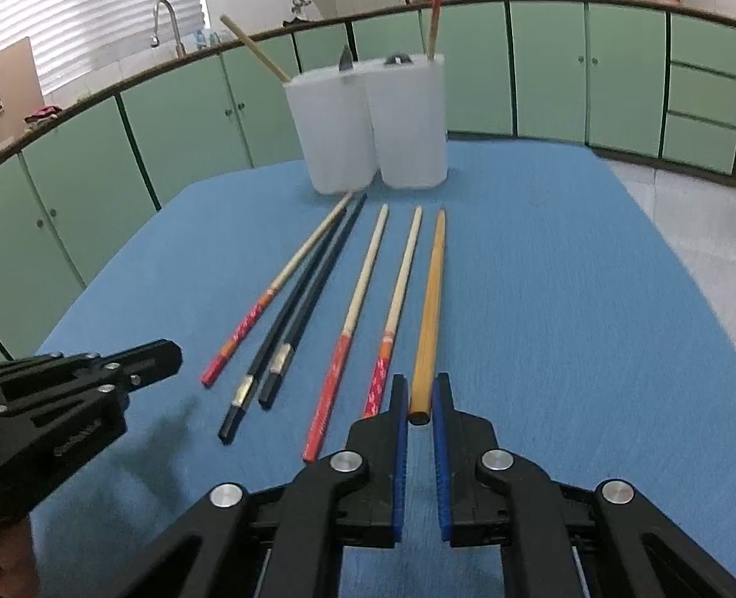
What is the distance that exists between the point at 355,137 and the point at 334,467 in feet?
1.095

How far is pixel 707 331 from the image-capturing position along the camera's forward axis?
164 millimetres

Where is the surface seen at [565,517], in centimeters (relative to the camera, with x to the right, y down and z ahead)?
(3.7, 4.3, 6.0)

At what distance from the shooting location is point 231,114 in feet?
4.933

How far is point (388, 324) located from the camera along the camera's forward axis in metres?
0.224

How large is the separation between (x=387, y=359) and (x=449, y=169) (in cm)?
26.4

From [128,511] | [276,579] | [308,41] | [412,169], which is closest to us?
[276,579]

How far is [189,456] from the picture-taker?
182 mm

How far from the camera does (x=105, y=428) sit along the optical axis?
11.6 centimetres

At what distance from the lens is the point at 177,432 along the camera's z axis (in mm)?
196

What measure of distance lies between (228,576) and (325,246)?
0.915 ft

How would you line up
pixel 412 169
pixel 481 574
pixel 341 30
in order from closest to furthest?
pixel 481 574 → pixel 412 169 → pixel 341 30

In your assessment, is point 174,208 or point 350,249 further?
point 174,208

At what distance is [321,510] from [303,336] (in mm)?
178

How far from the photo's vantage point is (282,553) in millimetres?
53

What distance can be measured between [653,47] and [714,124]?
1.403 ft

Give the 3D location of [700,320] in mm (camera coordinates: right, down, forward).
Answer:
(199, 15, 171)

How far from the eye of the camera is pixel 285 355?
0.222 m

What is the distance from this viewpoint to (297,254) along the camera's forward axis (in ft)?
1.006

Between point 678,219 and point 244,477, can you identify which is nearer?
point 244,477

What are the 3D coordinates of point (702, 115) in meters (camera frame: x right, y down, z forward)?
(1.383, -0.781, 1.048)

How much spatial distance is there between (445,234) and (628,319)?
151mm
